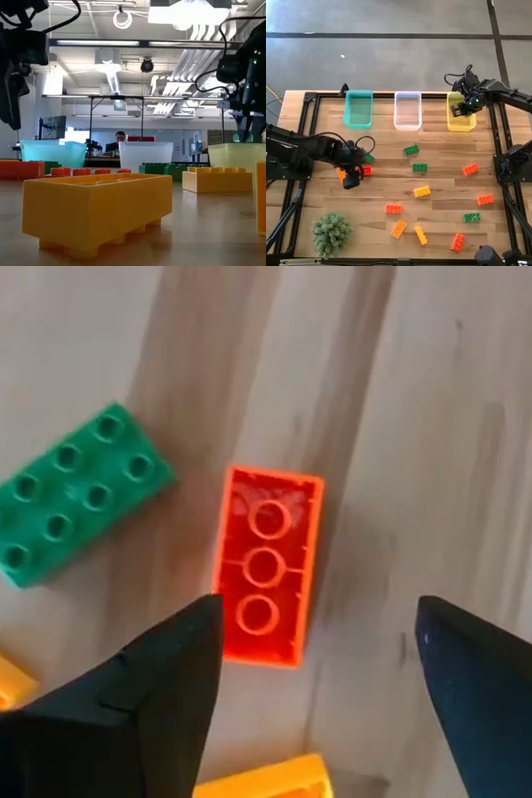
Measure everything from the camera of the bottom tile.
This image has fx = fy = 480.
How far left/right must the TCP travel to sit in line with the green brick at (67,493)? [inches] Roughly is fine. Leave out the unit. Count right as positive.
-3
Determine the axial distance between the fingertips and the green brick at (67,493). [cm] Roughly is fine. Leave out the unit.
5
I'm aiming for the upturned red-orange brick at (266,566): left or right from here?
left
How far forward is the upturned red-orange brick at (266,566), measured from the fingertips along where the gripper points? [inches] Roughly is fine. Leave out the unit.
2
